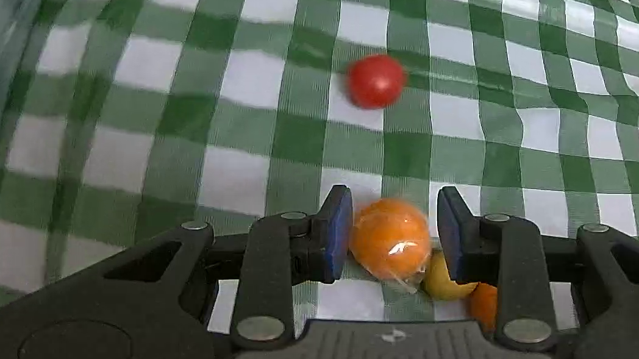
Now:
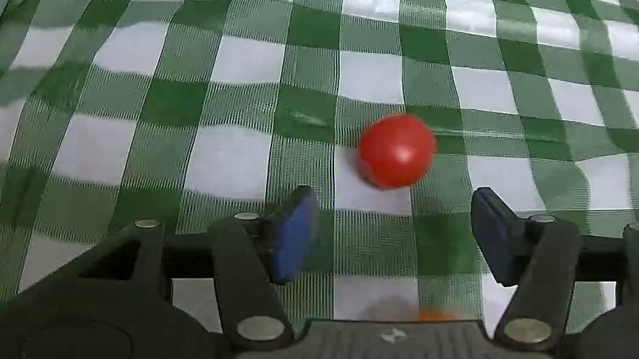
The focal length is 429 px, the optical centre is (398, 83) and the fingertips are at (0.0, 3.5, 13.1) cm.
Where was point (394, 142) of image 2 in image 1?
[375, 74]
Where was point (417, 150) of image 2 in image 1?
[391, 82]
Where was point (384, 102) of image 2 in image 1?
[371, 44]
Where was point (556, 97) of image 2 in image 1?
[509, 57]
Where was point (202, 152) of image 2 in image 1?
[233, 70]
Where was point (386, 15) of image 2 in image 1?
out of view
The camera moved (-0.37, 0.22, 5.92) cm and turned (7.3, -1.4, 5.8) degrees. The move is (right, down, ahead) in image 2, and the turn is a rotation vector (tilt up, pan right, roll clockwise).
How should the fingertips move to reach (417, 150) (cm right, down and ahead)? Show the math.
Same point in image 1: (391, 82)
Lens distortion: small
With the camera's turn undone = (391, 82) rotated by (-7.3, 1.4, -5.8) degrees = (404, 137)
Shift in x = 404 − 417 = -13 px
Pixels from centre = 404 − 398 = 6 px
Depth = (focal length × move right − pixels from centre × move ahead) / shift = (429 × (-0.37) − 6 × 5.92) / (-13) = (-158.73 − 35.52) / (-13) = -194.25 / (-13) = 14.9 cm
Right of the camera = (x − centre x) × depth / focal length = (417 − 398) × 14.9 / 429 = 0.7 cm
Down from the camera = (y − centre y) × depth / focal length = (150 − 83) × 14.9 / 429 = 2.3 cm
From the fingertips = (right, down, depth) − fingertips = (0.7, 2.3, 14.9) − (0.0, 3.5, 13.1) = (0.7, -1.2, 1.8) cm
Between the fingers? no
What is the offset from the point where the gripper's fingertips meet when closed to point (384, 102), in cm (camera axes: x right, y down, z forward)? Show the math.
Same point in image 1: (371, 44)
Lens distortion: small
With the camera's turn undone = (371, 44) rotated by (-7.3, 1.4, -5.8) degrees = (381, 101)
Shift in x = 381 − 384 = -3 px, too small to triangulate
Depth by eye ≈ 18.5 cm
Right of the camera = (x − centre x) × depth / focal length = (384 − 398) × 18.5 / 429 = -0.6 cm
Down from the camera = (y − centre y) × depth / focal length = (102 − 83) × 18.5 / 429 = 0.8 cm
From the fingertips = (right, down, depth) − fingertips = (-0.6, 0.8, 18.5) − (0.0, 3.5, 13.1) = (-0.6, -2.7, 5.4) cm
Between the fingers? no
